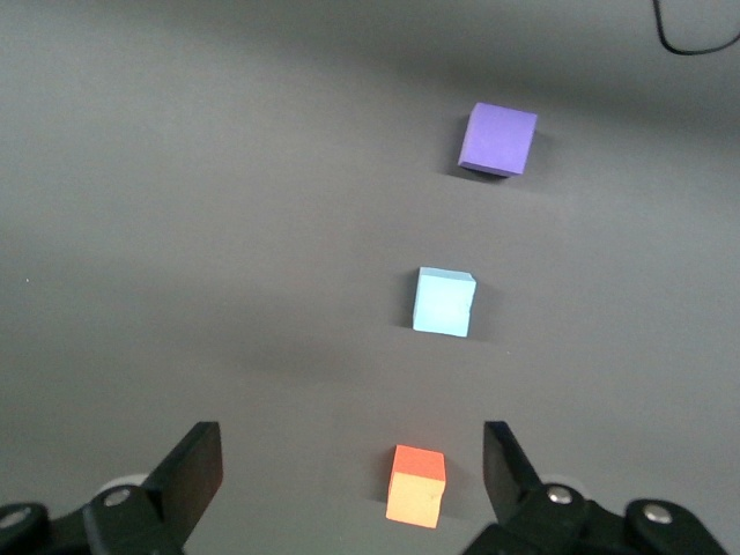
Question: need width of the purple block at 500,133
a. 0.064 m b. 0.189 m c. 0.324 m d. 0.110 m
Answer: a

Question: Give the depth of the purple block at 500,133 relative to the camera.
a. 1.779 m b. 0.452 m c. 0.714 m d. 1.127 m
Answer: b

